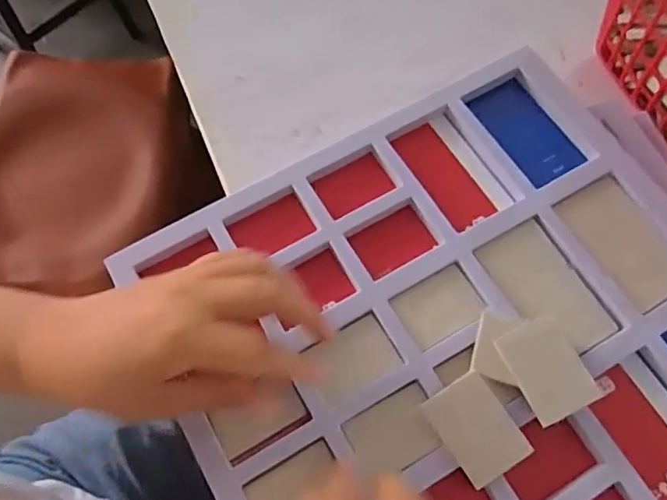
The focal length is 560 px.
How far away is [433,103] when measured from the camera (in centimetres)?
41.0

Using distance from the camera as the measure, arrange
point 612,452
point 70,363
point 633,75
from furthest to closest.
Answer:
point 633,75 > point 612,452 > point 70,363

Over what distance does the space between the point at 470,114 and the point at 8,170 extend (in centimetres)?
55.1

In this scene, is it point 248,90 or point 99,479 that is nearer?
point 99,479

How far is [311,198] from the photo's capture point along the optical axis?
0.38m

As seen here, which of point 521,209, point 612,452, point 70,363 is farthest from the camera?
point 521,209

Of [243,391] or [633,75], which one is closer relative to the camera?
[243,391]

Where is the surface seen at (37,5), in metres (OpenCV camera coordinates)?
(-0.735, -0.607, 1.382)

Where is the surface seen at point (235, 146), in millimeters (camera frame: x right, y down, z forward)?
(-83, -87, 473)

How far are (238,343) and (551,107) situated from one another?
300 mm

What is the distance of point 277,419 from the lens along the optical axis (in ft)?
1.09

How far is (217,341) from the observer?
271 mm

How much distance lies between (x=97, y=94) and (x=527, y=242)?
1.965ft

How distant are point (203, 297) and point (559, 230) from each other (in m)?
0.24

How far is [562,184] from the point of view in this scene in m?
0.39

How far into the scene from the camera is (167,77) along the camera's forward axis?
734 mm

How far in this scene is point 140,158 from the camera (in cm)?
69.8

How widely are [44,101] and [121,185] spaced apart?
162mm

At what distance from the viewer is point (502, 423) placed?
312 mm

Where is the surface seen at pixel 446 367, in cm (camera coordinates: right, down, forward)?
(6.9, 7.2, 34.2)

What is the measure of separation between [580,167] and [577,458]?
0.635 ft

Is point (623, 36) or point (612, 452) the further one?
point (623, 36)

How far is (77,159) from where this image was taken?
0.69 meters
